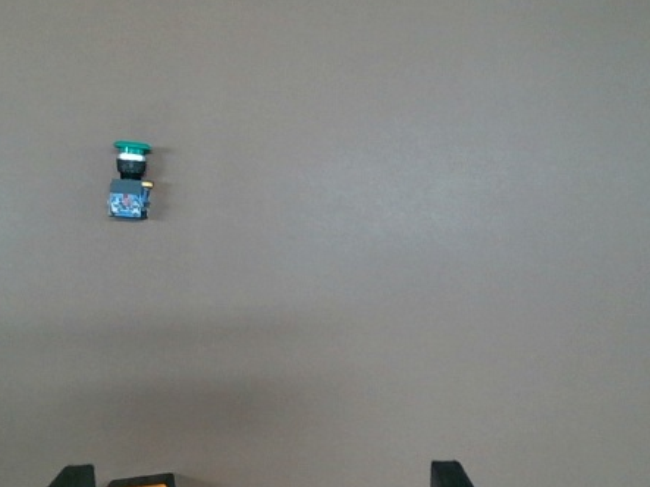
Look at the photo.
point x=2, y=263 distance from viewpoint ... 23.7 inches.
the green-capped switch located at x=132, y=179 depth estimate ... 22.7 inches.
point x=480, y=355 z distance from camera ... 23.9 inches.
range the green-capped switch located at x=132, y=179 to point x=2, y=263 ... 7.1 inches.
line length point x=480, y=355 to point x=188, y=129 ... 15.5 inches.
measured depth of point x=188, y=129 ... 23.7 inches.
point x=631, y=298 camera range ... 23.9 inches.
